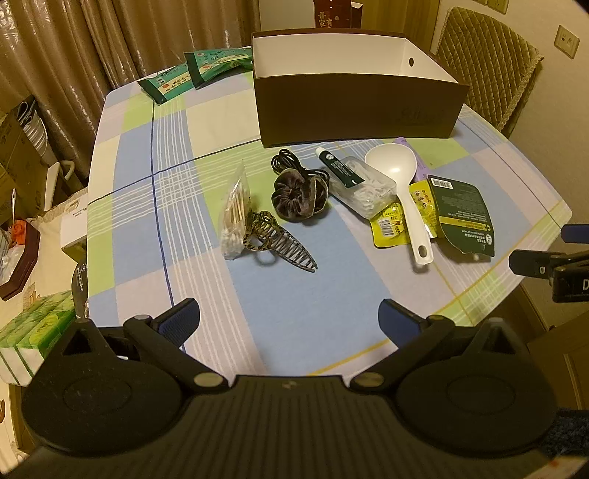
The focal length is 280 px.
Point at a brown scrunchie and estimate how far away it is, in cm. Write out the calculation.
Pixel: (299, 196)
Endpoints: (275, 189), (324, 205)
Size in the image = √((324 - 275)² + (205 - 189)²) = 52 px
Actual size ≈ 6.1 cm
Depth = focal length × actual size / size in the image = 280 × 6.1 / 52 = 32.8 cm
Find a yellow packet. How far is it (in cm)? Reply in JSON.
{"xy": [389, 228], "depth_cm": 31.1}
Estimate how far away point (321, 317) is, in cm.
26.4
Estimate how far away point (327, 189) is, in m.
0.34
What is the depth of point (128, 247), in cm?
31.7
